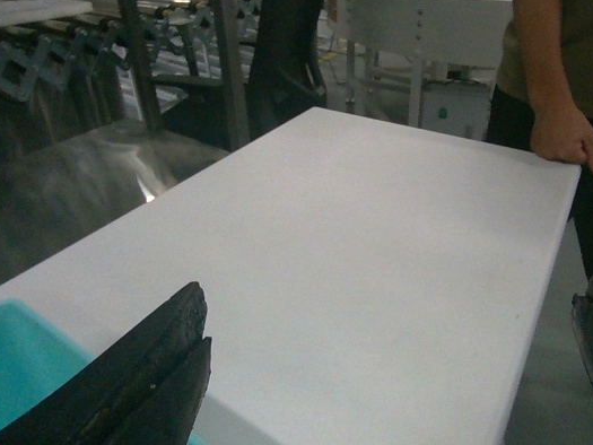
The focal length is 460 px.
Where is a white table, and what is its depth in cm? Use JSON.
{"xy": [357, 264], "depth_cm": 51.8}
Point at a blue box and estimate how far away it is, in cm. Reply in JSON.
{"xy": [24, 366], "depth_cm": 32.0}
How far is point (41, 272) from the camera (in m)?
0.49
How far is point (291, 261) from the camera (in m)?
0.52
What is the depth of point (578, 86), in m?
0.75
